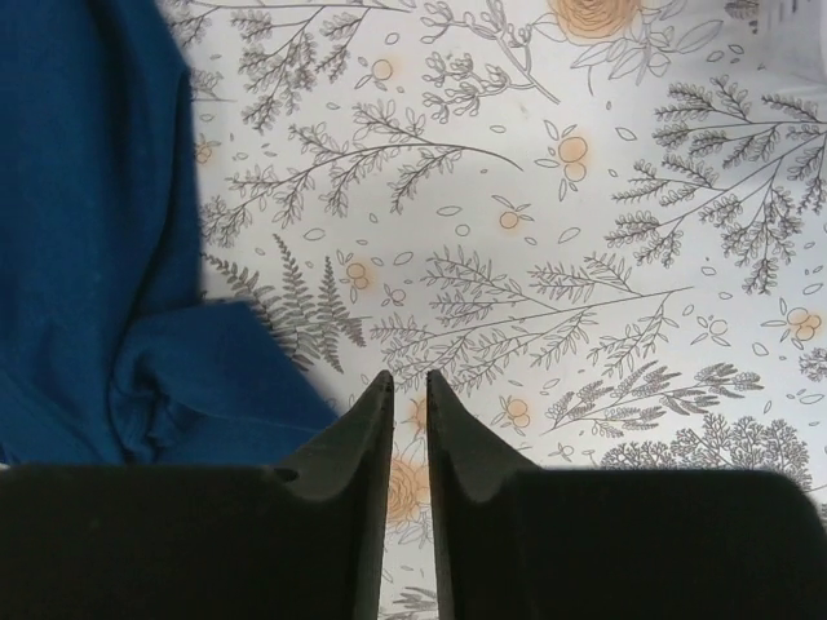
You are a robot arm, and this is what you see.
- For the blue cloth at (122, 371), what's the left/right correction for the gripper?
- Left: 126 millimeters.
- Ignoring left-right and up-down, how far ahead of the fingers along the tool axis is the floral cloth at (556, 200)?
- Roughly 113 millimeters.
- Would the gripper have to move left or right to meet the floral cloth at (556, 200)?
- Right.
- How far forward until the jaws are level with the blue cloth at (122, 371)?
- Roughly 41 millimeters.
